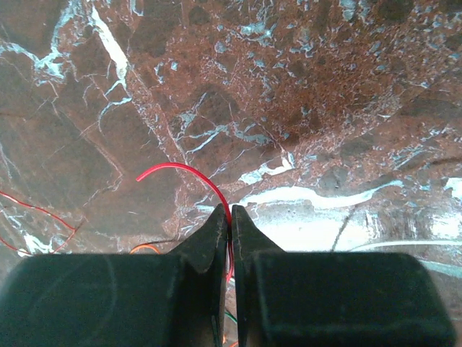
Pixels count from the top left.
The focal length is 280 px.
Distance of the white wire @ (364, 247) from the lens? It's roughly 0.163 meters from the lens.
